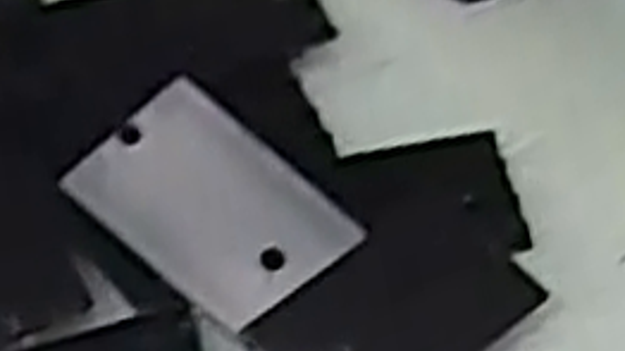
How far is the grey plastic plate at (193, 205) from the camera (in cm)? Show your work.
Opposite edges: (119, 129), (303, 287)
Actual size ≈ 5.1 cm
Apparent size = √((303 - 119)² + (287 - 129)²) = 243 px
Focal length ≈ 1680 px
Depth = focal length × actual size / apparent size = 1680 × 5.1 / 243 = 35.3 cm
